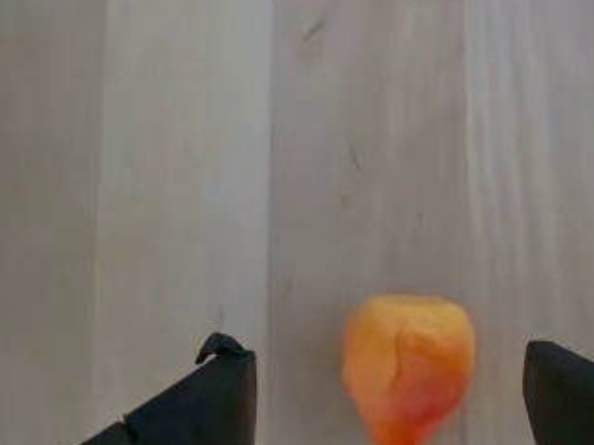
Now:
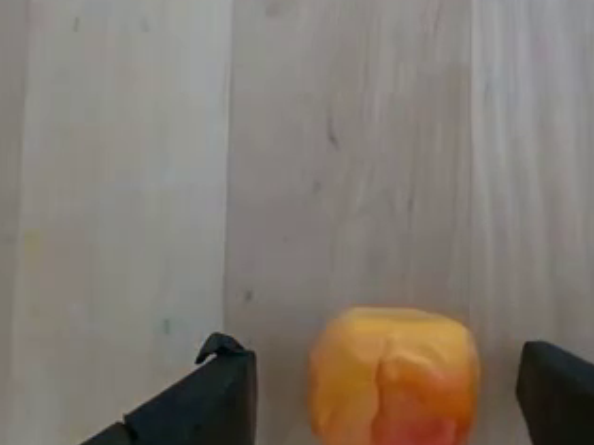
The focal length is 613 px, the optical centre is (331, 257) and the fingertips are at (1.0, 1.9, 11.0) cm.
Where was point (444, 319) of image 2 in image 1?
[446, 302]
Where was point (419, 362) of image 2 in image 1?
[428, 336]
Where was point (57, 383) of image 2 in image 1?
[129, 363]
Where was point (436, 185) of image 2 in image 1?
[439, 199]
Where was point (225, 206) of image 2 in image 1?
[268, 217]
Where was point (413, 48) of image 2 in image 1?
[419, 89]
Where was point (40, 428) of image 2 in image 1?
[111, 403]
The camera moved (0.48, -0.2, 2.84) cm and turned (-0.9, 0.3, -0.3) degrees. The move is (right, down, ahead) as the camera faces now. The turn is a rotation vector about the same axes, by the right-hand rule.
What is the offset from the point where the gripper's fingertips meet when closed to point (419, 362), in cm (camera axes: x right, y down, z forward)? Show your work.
Same point in image 1: (428, 336)
Lens distortion: small
Corrected for the turn = (428, 336) rotated by (0.9, -0.3, 0.3) degrees = (424, 327)
Disparity in y = 327 - 362 = -35 px
Pixels from centre = 327 - 257 = 70 px
Depth = (focal length · move down - pixels from centre · move ahead) / disparity = (613 · (-0.2) - 70 · 2.84) / (-35) = (-122.6 - 198.8) / (-35) = -321.4 / (-35) = 9.2 cm
Right of the camera = (x - centre x) · depth / focal length = (419 - 331) · 9.2 / 613 = 1.3 cm
Down from the camera = (y - centre y) · depth / focal length = (362 - 257) · 9.2 / 613 = 1.6 cm
Offset = (right, down, depth) - fingertips = (1.3, 1.6, 9.2) - (1.0, 1.9, 11.0) = (0.3, -0.3, -1.8) cm
Would the fingertips close on that exact spot? yes
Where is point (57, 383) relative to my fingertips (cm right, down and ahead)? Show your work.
Same point in image 1: (129, 363)
Lens distortion: small
Corrected for the turn = (129, 363) rotated by (0.9, -0.3, 0.3) degrees = (125, 352)
Disparity in x = 125 - 57 = 68 px
Pixels from centre = 125 - 331 = -206 px
Depth = (focal length · move right - pixels from centre · move ahead) / disparity = (613 · 0.48 - (-206) · 2.84) / 68 = (294.24 - (-585.04)) / 68 = 879.28 / 68 = 12.9 cm
Right of the camera = (x - centre x) · depth / focal length = (57 - 331) · 12.9 / 613 = -5.8 cm
Down from the camera = (y - centre y) · depth / focal length = (383 - 257) · 12.9 / 613 = 2.7 cm
Offset = (right, down, depth) - fingertips = (-5.8, 2.7, 12.9) - (1.0, 1.9, 11.0) = (-6.8, 0.8, 1.9) cm
Would the fingertips close on that exact spot? no
